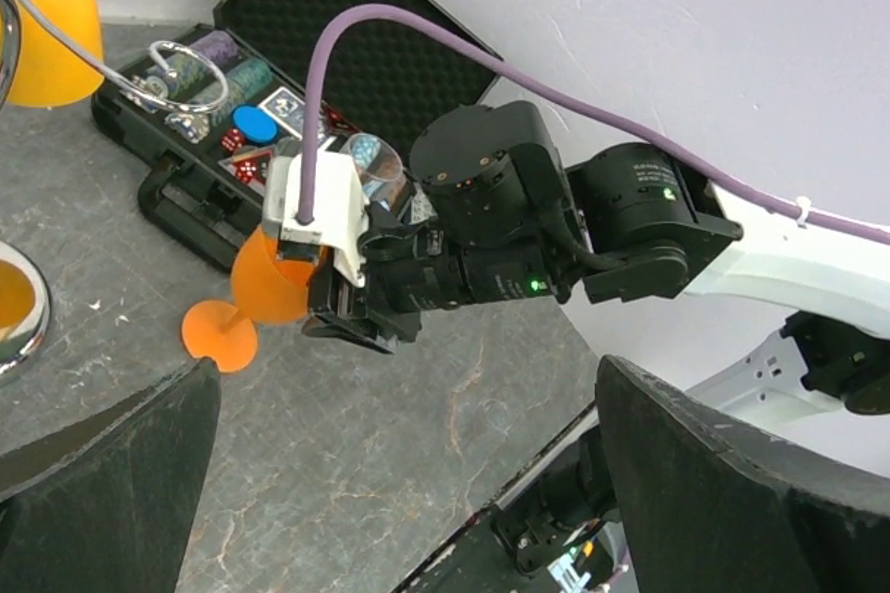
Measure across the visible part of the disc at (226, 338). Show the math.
Physical size ≈ 7.3 cm
Opposite edges: (185, 315), (254, 354)
Size in the image = √((254 - 185)² + (354 - 315)²) = 79 px
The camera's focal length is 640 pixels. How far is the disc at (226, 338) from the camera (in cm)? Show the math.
Distance = focal length × physical size / size in the image = 640 × 7.3 / 79 = 59.1 cm
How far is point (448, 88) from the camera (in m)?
0.840
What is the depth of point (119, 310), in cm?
56.2
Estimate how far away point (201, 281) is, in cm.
62.7
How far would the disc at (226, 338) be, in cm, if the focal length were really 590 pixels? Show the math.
Distance = focal length × physical size / size in the image = 590 × 7.3 / 79 = 54.5 cm
